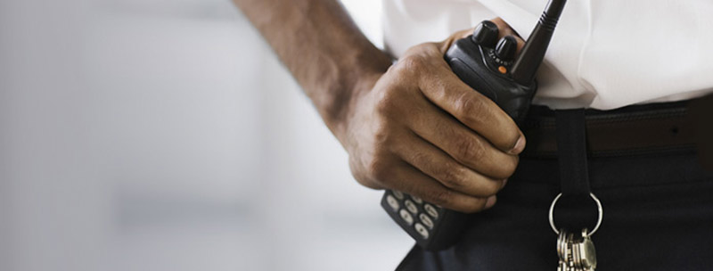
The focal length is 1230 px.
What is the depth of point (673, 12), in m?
0.78
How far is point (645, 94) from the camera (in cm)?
79.5
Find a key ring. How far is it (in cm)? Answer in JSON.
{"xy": [597, 207], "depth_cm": 81.9}
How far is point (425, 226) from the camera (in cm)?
90.0
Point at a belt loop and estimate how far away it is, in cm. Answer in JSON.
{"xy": [572, 152], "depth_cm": 81.1}
